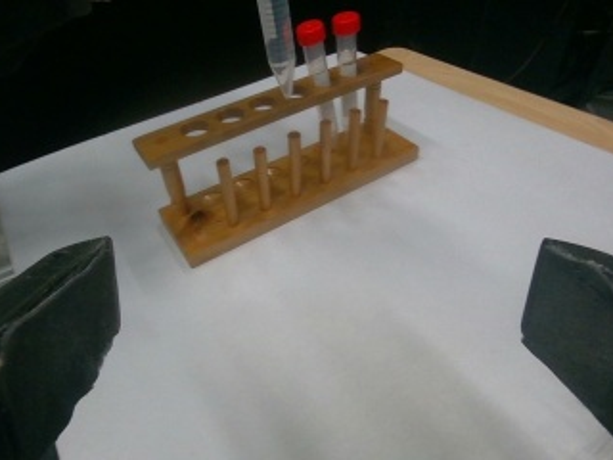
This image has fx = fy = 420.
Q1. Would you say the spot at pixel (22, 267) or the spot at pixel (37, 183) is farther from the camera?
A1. the spot at pixel (37, 183)

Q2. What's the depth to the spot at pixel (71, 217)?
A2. 36.7 cm

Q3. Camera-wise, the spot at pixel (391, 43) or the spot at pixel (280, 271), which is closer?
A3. the spot at pixel (280, 271)

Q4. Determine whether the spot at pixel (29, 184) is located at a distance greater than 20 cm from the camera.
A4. yes

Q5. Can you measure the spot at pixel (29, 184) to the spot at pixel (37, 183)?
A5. 0.7 cm

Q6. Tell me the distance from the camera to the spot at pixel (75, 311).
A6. 6.8 cm

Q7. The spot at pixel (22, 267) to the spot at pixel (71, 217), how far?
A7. 6.4 cm

